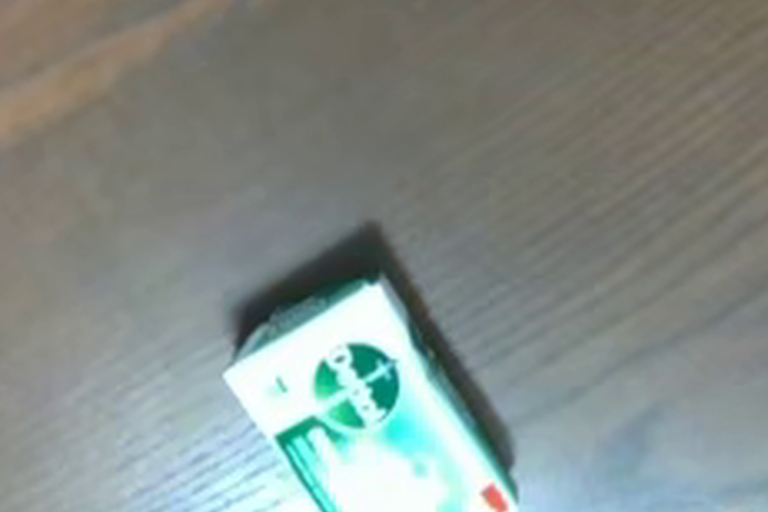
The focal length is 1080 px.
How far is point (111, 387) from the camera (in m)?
0.359
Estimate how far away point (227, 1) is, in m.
0.349
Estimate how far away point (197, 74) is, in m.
0.351
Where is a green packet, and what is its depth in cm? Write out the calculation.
Pixel: (340, 387)
Edges: (296, 475), (448, 380)
Apparent size = √((448 - 296)² + (475 - 380)²) = 179 px
Real size ≈ 5.5 cm
Distance from the camera = focal length × real size / apparent size = 1080 × 5.5 / 179 = 33.2 cm
